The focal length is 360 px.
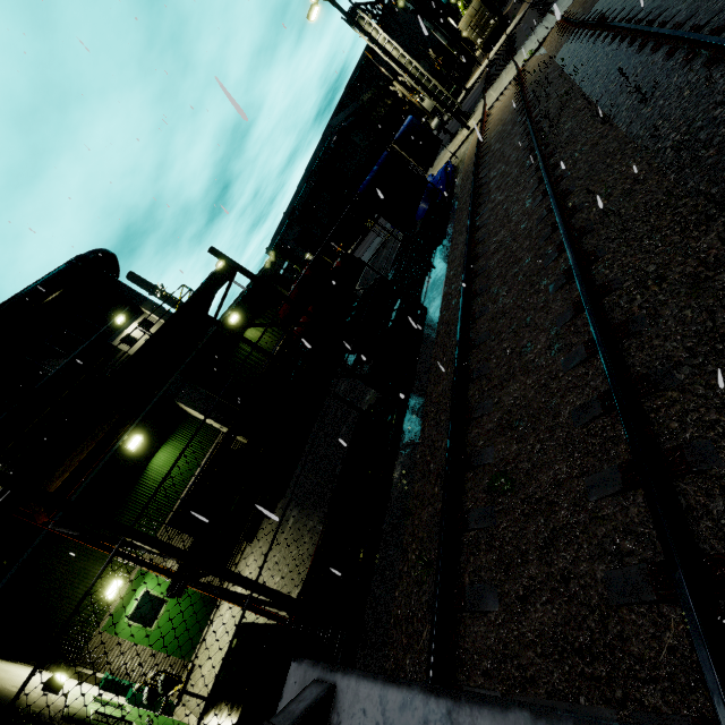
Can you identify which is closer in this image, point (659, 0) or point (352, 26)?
point (659, 0)

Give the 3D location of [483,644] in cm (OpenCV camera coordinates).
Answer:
(103, 241, 311)

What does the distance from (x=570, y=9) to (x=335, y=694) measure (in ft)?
74.1

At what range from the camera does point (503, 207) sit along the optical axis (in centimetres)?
859

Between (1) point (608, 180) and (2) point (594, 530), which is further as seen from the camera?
(1) point (608, 180)

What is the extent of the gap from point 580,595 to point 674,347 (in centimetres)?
219

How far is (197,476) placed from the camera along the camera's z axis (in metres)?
12.5

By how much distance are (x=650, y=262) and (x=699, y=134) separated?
2046 millimetres

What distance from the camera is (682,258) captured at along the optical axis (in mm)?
3629

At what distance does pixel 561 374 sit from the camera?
4.07 m

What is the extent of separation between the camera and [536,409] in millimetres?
4098

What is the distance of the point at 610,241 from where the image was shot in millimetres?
4602

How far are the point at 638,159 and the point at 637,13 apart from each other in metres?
6.10

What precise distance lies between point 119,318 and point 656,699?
25.5 metres

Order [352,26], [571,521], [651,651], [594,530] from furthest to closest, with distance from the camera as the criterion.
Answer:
[352,26], [571,521], [594,530], [651,651]

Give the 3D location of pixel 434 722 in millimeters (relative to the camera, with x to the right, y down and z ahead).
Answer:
(299, 1494, 1506)

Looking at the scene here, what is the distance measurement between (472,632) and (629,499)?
1793mm

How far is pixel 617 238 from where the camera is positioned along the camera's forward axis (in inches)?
178

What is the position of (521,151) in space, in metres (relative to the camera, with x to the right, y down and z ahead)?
(4.30, -5.71, 9.80)

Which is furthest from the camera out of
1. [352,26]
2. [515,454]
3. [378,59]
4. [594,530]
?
[378,59]

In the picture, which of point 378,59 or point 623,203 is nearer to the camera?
point 623,203

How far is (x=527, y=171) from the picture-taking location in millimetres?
8562

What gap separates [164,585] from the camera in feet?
34.3
